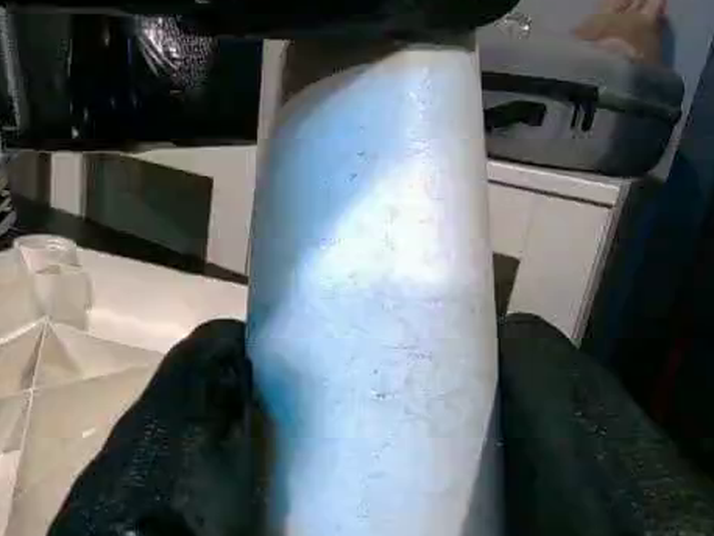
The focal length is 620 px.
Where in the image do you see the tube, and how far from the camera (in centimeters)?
[374, 366], 8.8 centimeters

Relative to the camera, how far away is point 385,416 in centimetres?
8.6

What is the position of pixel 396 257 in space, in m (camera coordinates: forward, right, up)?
(0.094, 0.006, 0.001)

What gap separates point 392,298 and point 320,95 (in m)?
0.037

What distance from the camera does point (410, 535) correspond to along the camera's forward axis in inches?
3.20

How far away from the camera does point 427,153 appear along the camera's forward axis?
100 millimetres

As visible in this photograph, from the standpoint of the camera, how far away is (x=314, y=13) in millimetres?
96

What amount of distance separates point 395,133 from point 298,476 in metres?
0.055

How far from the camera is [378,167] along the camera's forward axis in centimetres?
9.9

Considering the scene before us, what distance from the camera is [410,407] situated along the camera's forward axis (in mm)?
87

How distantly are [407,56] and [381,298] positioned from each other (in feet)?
0.134

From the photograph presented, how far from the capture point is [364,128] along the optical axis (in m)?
0.101

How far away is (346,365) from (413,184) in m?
0.031

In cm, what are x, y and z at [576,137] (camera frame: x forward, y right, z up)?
(67.3, 23.2, 13.8)

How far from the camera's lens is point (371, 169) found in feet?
0.323
